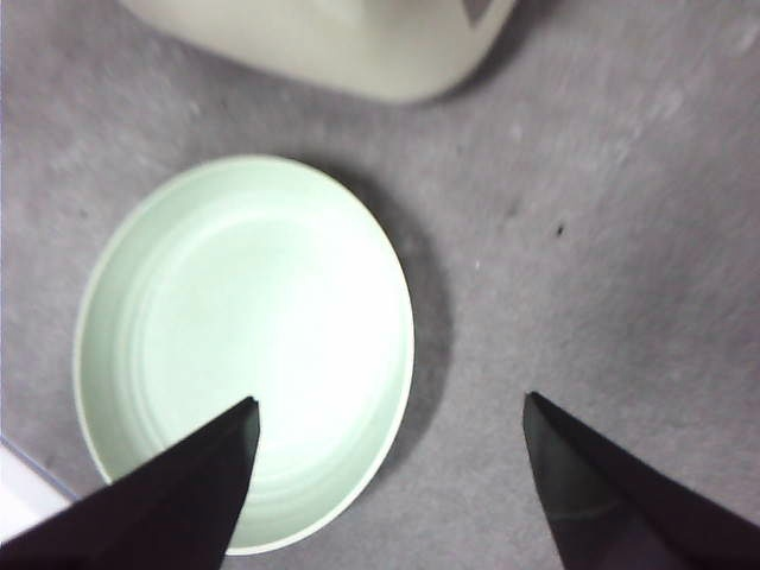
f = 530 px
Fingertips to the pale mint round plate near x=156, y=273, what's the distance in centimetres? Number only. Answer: 23.3
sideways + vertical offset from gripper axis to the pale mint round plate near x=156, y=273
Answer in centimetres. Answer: left 13.5 and down 3.5
